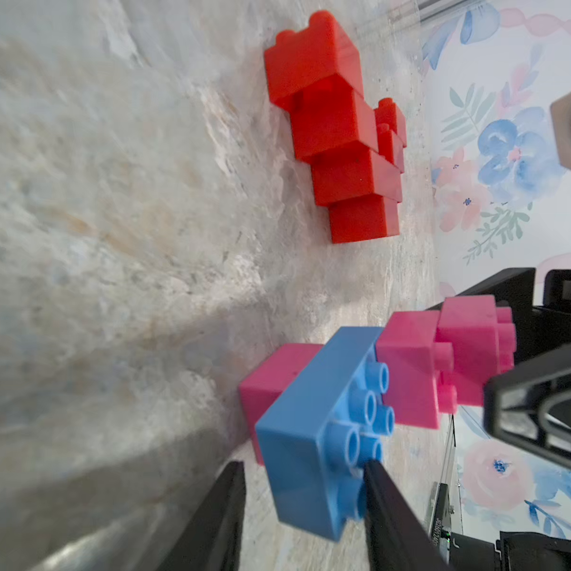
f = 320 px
the blue lego brick longest dimension (m): 0.07
estimated depth of the blue lego brick (m): 0.08
the blue lego brick width across (m): 0.03
